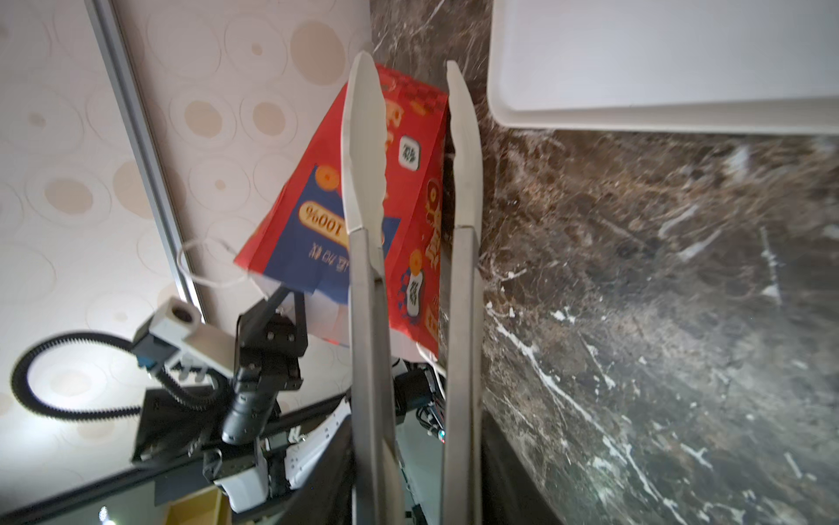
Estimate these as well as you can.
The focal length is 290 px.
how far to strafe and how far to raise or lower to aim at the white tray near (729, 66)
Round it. 6 inches to the right and 4 inches up to line up with the white tray near (729, 66).
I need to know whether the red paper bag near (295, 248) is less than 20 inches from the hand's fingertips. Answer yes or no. yes
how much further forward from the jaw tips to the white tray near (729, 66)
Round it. Around 4 inches to go.
